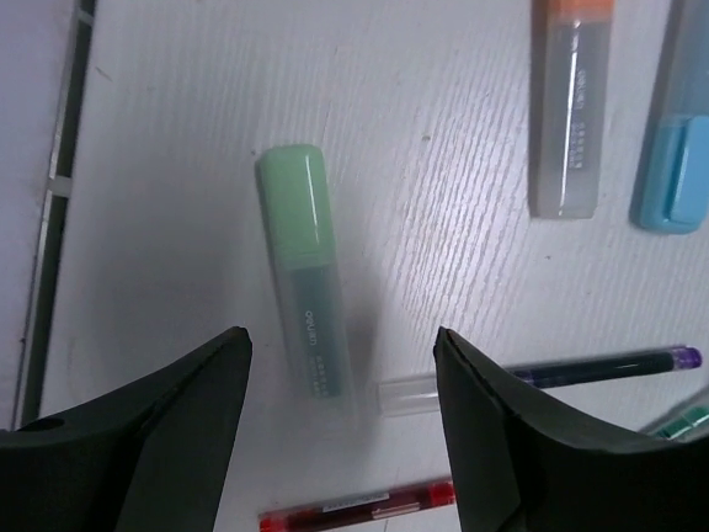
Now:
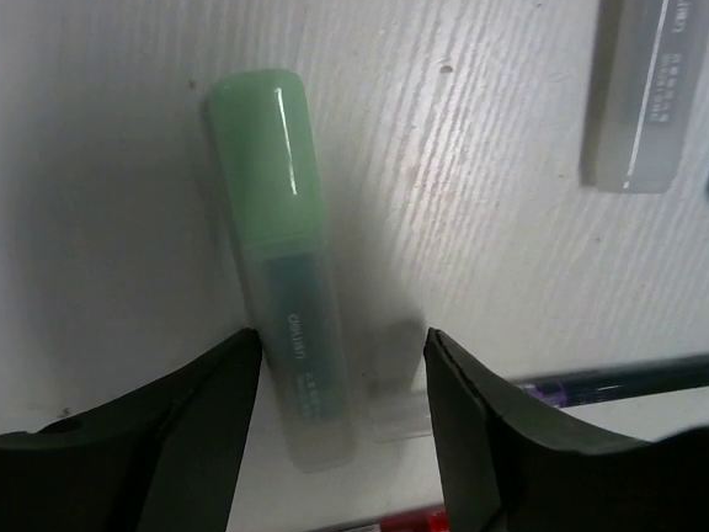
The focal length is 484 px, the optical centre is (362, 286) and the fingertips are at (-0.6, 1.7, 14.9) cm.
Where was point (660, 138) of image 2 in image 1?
[579, 179]
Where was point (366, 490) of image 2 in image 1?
[372, 458]
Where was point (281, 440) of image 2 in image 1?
[299, 413]
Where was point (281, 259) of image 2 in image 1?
[305, 269]
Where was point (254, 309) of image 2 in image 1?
[282, 306]
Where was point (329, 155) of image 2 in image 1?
[344, 198]
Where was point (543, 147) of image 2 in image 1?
[499, 189]
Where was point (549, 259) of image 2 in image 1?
[512, 271]
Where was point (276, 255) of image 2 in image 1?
[301, 266]
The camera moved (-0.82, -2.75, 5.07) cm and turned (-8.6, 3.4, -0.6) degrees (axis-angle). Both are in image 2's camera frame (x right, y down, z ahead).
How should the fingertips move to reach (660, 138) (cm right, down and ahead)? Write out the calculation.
Same point in image 1: (579, 179)
Lens distortion: small
Corrected for the turn = (579, 179) rotated by (8.6, -3.4, 0.6) degrees = (556, 106)
Shift in x = 556 - 660 = -104 px
Pixels from centre = 556 - 362 = 194 px
Depth = (focal length * move right - pixels from centre * move ahead) / shift = (484 * (-0.82) - 194 * 5.07) / (-104) = (-396.88 - 983.58) / (-104) = -1380.46 / (-104) = 13.3 cm
Right of the camera = (x - centre x) * depth / focal length = (660 - 362) * 13.3 / 484 = 8.2 cm
Down from the camera = (y - centre y) * depth / focal length = (138 - 286) * 13.3 / 484 = -4.1 cm
From the fingertips = (right, down, depth) - fingertips = (8.2, -4.1, 13.3) - (-0.6, 1.7, 14.9) = (8.8, -5.8, -1.6) cm
Would the fingertips close on that exact spot? no
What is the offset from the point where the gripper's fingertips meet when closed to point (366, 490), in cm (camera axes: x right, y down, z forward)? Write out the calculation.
Same point in image 1: (372, 458)
Lens distortion: small
Corrected for the turn = (372, 458) rotated by (8.6, -3.4, 0.6) degrees = (342, 380)
Shift in y = 380 - 490 = -110 px
Pixels from centre = 380 - 286 = 94 px
Depth = (focal length * move down - pixels from centre * move ahead) / shift = (484 * (-2.75) - 94 * 5.07) / (-110) = (-1331 - 476.58) / (-110) = -1807.58 / (-110) = 16.4 cm
Right of the camera = (x - centre x) * depth / focal length = (366 - 362) * 16.4 / 484 = 0.1 cm
Down from the camera = (y - centre y) * depth / focal length = (490 - 286) * 16.4 / 484 = 6.9 cm
From the fingertips = (right, down, depth) - fingertips = (0.1, 6.9, 16.4) - (-0.6, 1.7, 14.9) = (0.7, 5.2, 1.5) cm
Would the fingertips close on that exact spot? no
